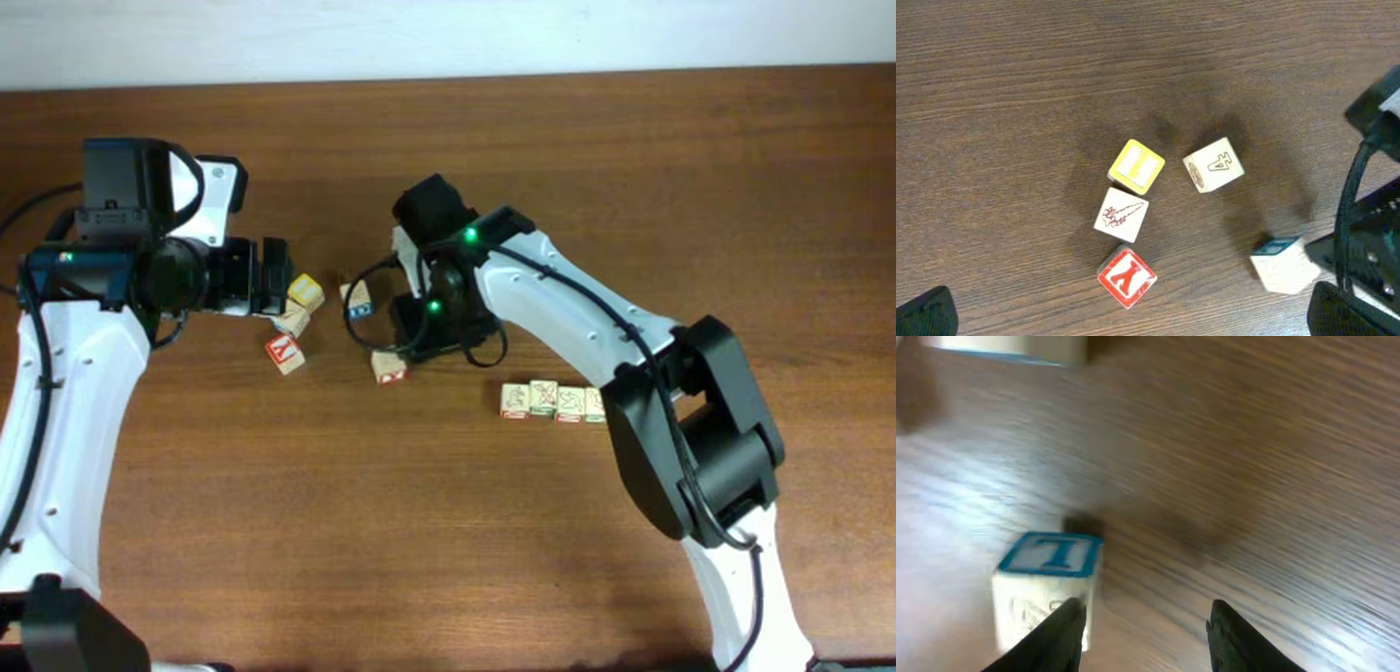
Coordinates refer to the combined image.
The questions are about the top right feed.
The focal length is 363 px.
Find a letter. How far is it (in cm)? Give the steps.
Pixel: (1212, 165)
Opposite edges: (1204, 147), (1223, 185)
Size in the image = sqrt((1223 - 1204)**2 + (185 - 147)**2) = 42 px
Physical size ~ 3.0 cm
Depth = focal length * physical size / size in the image = 363 * 3.0 / 42 = 25.9 cm
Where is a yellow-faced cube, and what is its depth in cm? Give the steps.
Pixel: (1137, 165)
Opposite edges: (1124, 186), (1149, 149)
Size in the image = sqrt((1149 - 1124)**2 + (186 - 149)**2) = 45 px
Physical size ~ 3.1 cm
Depth = focal length * physical size / size in the image = 363 * 3.1 / 45 = 25.0 cm
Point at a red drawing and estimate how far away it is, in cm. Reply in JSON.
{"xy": [1121, 213], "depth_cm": 24.9}
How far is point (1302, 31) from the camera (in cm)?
31.2
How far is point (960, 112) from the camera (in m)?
0.273
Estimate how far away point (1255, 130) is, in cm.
29.8
